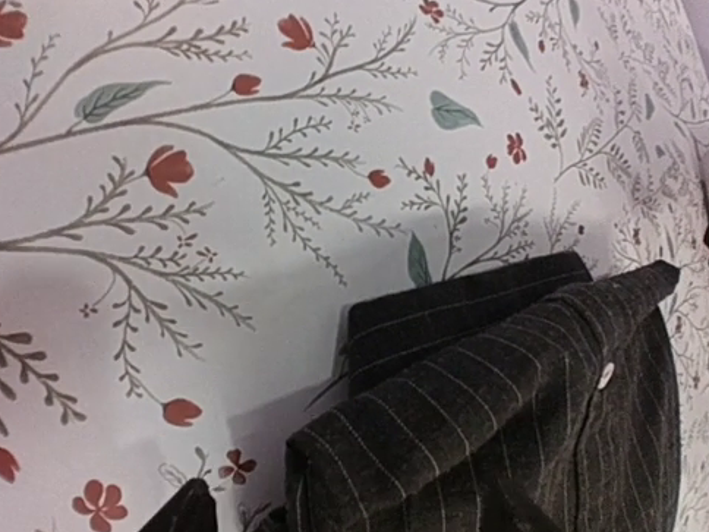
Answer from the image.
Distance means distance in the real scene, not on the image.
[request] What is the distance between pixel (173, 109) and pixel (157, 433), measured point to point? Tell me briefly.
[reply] approx 10.1cm
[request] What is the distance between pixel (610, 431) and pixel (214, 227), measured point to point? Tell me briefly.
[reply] approx 20.1cm
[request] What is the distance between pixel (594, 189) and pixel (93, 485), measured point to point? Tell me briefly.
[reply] approx 29.7cm
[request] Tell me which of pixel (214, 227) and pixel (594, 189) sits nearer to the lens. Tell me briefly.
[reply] Pixel (214, 227), I think.
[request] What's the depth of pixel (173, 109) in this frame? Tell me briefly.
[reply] Its depth is about 14.7cm.
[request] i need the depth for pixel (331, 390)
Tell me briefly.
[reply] I'd estimate 17.1cm.
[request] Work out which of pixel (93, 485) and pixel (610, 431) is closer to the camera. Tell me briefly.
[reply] It's pixel (93, 485).
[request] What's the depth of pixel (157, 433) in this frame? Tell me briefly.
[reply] The camera is 13.7cm from pixel (157, 433).
